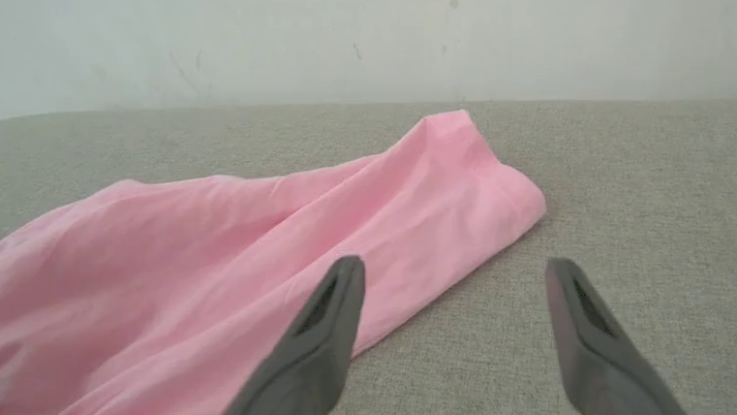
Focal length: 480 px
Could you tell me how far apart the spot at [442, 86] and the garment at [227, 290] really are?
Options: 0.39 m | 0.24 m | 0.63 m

0.39 m

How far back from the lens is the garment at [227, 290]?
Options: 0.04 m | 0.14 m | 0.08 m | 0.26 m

0.26 m

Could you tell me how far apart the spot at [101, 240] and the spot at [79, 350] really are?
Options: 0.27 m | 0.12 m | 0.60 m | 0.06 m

0.06 m

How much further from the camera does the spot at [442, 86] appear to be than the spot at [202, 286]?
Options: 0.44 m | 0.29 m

0.29 m

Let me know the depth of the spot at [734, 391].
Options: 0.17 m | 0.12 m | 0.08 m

0.17 m

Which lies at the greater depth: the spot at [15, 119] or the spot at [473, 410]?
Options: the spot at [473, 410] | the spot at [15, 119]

the spot at [15, 119]

